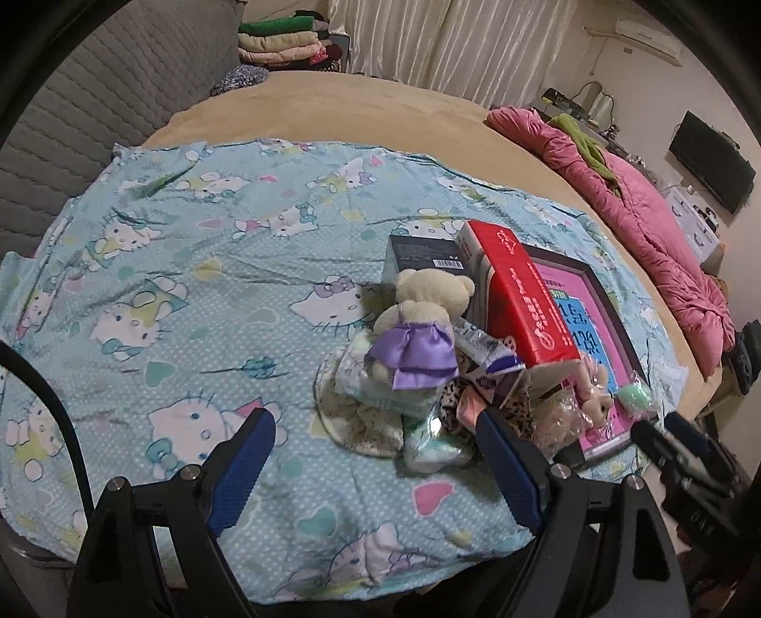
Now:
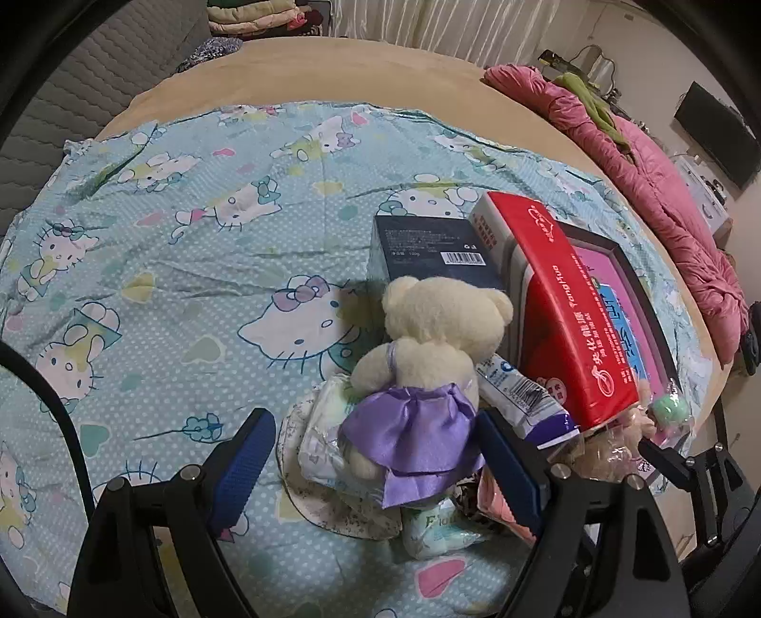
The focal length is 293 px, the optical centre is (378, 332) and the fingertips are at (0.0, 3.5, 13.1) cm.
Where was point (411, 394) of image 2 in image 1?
[411, 326]
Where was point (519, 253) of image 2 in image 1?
[486, 259]
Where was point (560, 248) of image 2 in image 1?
[519, 258]
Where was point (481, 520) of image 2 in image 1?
[461, 434]
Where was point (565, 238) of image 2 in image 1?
[526, 254]
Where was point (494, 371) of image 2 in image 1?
[466, 330]
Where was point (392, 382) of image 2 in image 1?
[399, 323]
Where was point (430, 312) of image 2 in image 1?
[423, 284]
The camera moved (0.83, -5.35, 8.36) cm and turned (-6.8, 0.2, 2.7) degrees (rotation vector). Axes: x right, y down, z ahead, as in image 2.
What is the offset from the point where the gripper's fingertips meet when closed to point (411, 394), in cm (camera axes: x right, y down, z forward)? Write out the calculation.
In image 1: (411, 326)
Lens distortion: small
Corrected for the turn = (411, 326) rotated by (6.8, -0.2, -2.7) degrees = (409, 289)
Disparity in y = 289 - 394 = -105 px
Pixels from centre = 289 - 332 = -43 px
Depth = (focal length · move down - pixels from centre · move ahead) / disparity = (293 · (-5.35) - (-43) · 8.36) / (-105) = (-1567.55 - (-359.48)) / (-105) = -1208.07 / (-105) = 11.5 cm
Right of the camera = (x - centre x) · depth / focal length = (411 - 378) · 11.5 / 293 = 1.3 cm
Down from the camera = (y - centre y) · depth / focal length = (394 - 332) · 11.5 / 293 = 2.4 cm
From the fingertips = (right, down, depth) - fingertips = (1.3, 2.4, 11.5) - (0.0, 3.5, 13.1) = (1.3, -1.1, -1.6) cm
Between the fingers? maybe
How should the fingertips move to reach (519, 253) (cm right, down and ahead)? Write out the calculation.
In image 1: (486, 259)
Lens distortion: significant, but it mostly cancels in the depth
Corrected for the turn = (486, 259) rotated by (6.8, -0.2, -2.7) degrees = (484, 216)
Disparity in y = 216 - 253 = -37 px
Pixels from centre = 216 - 332 = -116 px
Depth = (focal length · move down - pixels from centre · move ahead) / disparity = (293 · (-5.35) - (-116) · 8.36) / (-37) = (-1567.55 - (-969.76)) / (-37) = -597.79 / (-37) = 16.2 cm
Right of the camera ≈ 8.8 cm
Down from the camera ≈ -4.9 cm
From the fingertips = (right, down, depth) - fingertips = (8.8, -4.9, 16.2) - (0.0, 3.5, 13.1) = (8.8, -8.4, 3.1) cm
Between the fingers? no
